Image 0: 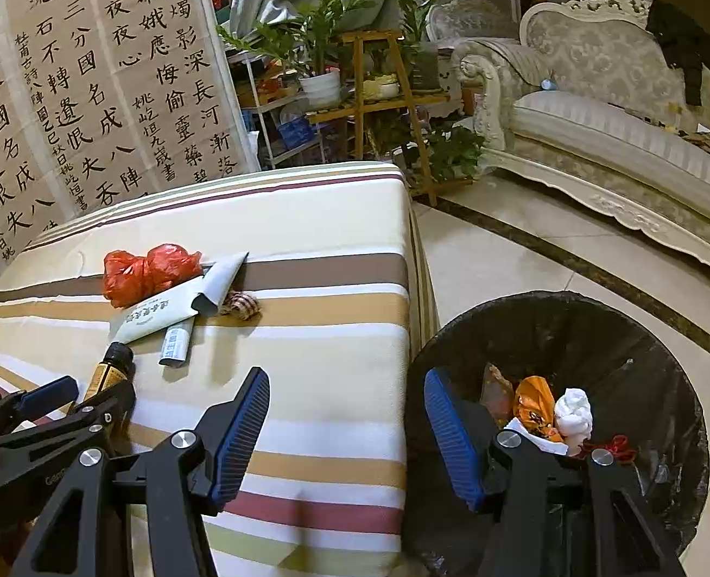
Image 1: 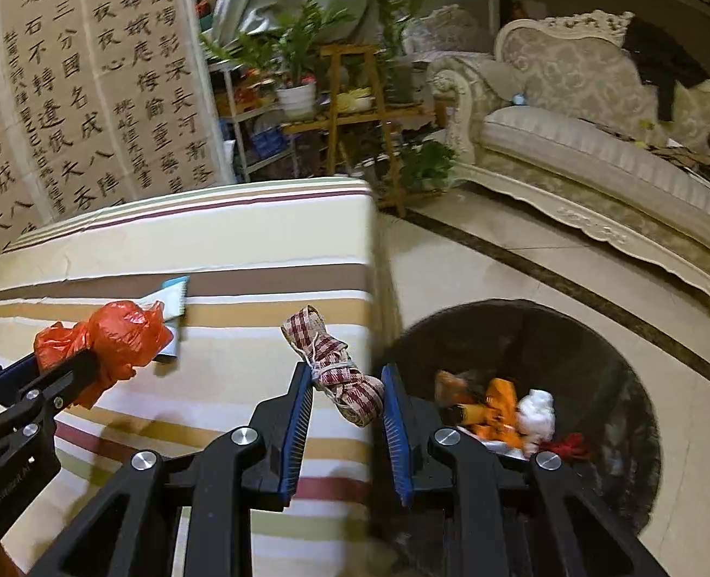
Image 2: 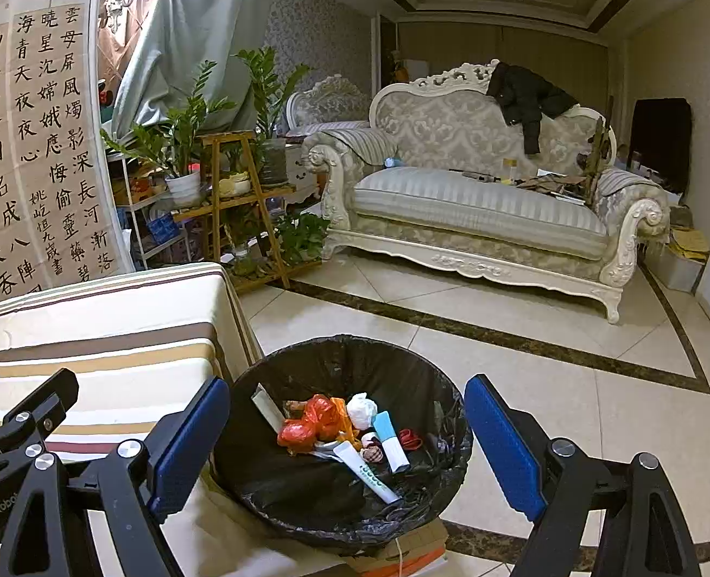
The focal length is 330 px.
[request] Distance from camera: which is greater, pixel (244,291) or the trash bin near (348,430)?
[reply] pixel (244,291)
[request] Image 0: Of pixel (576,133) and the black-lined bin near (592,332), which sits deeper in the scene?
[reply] pixel (576,133)
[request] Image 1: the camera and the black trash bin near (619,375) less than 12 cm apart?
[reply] no
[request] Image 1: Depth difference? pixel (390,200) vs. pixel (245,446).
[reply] roughly 136.9 cm
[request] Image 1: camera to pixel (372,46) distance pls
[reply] roughly 96.5 cm
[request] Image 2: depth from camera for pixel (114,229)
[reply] roughly 98.8 cm
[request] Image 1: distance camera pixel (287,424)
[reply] roughly 8.4 cm
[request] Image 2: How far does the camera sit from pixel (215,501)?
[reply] roughly 20.2 cm
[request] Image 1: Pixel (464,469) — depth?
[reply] roughly 6.4 cm
